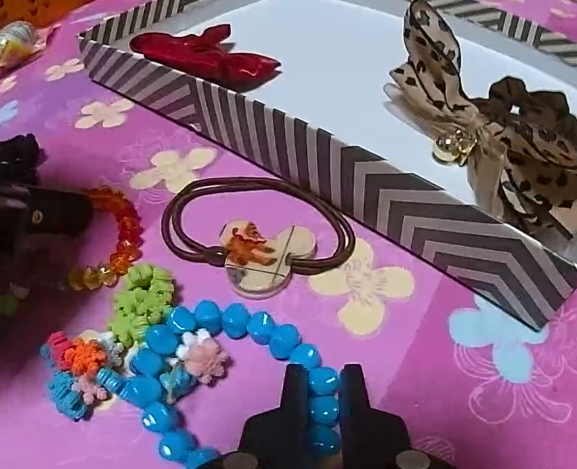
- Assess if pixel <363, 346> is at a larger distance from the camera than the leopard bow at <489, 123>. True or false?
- False.
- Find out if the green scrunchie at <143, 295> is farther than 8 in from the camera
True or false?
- False.
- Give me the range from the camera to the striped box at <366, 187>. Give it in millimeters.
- The camera is separated from the striped box at <366, 187> by 153 mm.
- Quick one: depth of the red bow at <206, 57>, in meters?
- The camera is separated from the red bow at <206, 57> by 0.226 m.
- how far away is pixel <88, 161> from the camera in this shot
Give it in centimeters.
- The camera is separated from pixel <88, 161> by 21.6 cm.
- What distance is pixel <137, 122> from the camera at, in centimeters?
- In this image, the depth of pixel <137, 122> is roughly 23.9 cm.
